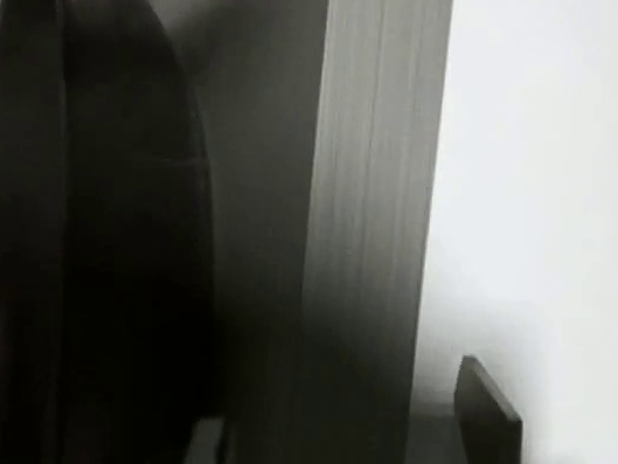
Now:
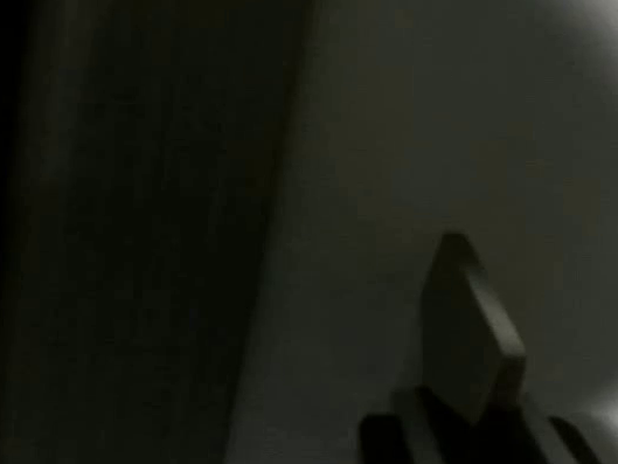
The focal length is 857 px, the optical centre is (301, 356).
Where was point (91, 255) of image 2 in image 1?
[321, 399]
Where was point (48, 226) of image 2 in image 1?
[297, 385]
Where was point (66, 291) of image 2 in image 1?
[308, 422]
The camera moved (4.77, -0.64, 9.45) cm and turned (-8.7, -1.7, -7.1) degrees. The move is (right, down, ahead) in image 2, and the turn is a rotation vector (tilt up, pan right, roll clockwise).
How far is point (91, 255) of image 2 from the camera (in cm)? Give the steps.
In image 1: (321, 399)
Lens distortion: small
With the camera's turn undone = (321, 399) rotated by (8.7, 1.7, 7.1) degrees = (349, 273)
Shift in x = 349 - 91 = 258 px
Pixels from centre = 349 - 301 = 48 px
Depth = (focal length * move right - pixels from centre * move ahead) / shift = (857 * 4.77 - 48 * 9.45) / 258 = (4087.89 - 453.6) / 258 = 3634.29 / 258 = 14.1 cm
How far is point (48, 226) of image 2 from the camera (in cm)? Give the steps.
In image 1: (297, 385)
Lens distortion: small
With the camera's turn undone = (297, 385) rotated by (8.7, 1.7, 7.1) degrees = (327, 256)
Shift in x = 327 - 48 = 279 px
Pixels from centre = 327 - 301 = 26 px
Depth = (focal length * move right - pixels from centre * move ahead) / shift = (857 * 4.77 - 26 * 9.45) / 279 = (4087.89 - 245.7) / 279 = 3842.19 / 279 = 13.8 cm
